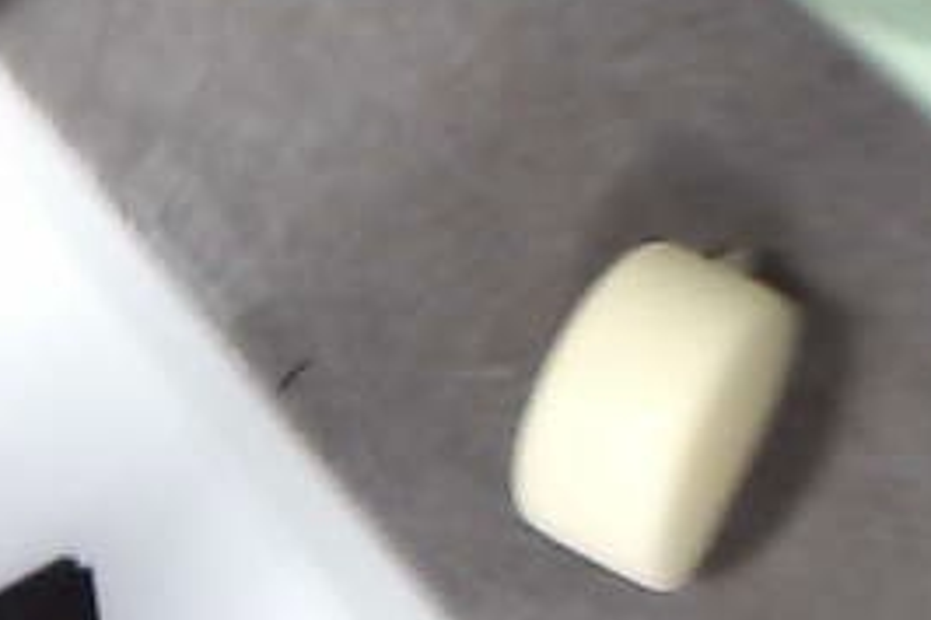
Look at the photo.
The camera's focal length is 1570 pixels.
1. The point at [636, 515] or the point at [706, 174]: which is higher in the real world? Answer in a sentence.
The point at [636, 515] is higher.
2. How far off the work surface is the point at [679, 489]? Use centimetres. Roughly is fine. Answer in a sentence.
Its height is 3 centimetres.
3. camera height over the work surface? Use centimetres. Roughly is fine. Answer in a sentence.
It's 31 centimetres up.
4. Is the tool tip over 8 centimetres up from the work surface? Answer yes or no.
Yes.
